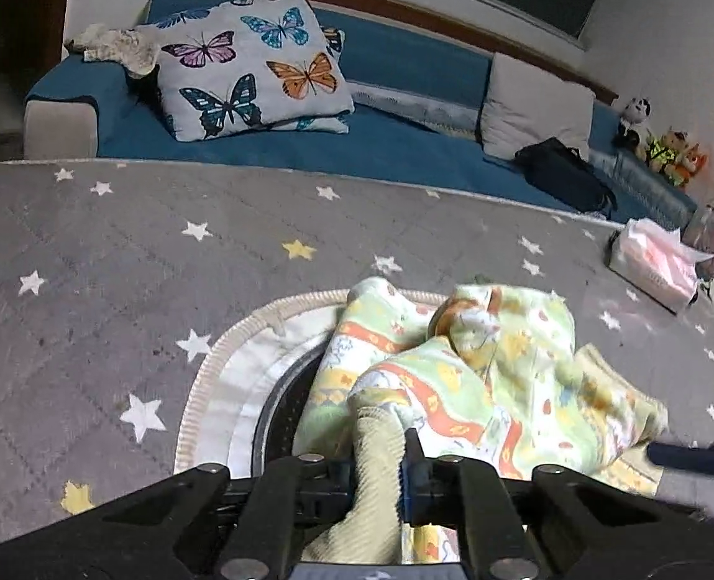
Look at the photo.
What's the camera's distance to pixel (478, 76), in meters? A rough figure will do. The z-distance from the camera to pixel (478, 76) is 1.80 meters.
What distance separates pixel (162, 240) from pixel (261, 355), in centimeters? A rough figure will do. The straight-line distance between pixel (162, 240) and pixel (261, 355) is 13 centimeters.
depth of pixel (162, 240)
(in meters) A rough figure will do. From the viewpoint of this photo, pixel (162, 240) is 0.34 meters away.
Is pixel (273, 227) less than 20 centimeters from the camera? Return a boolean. False
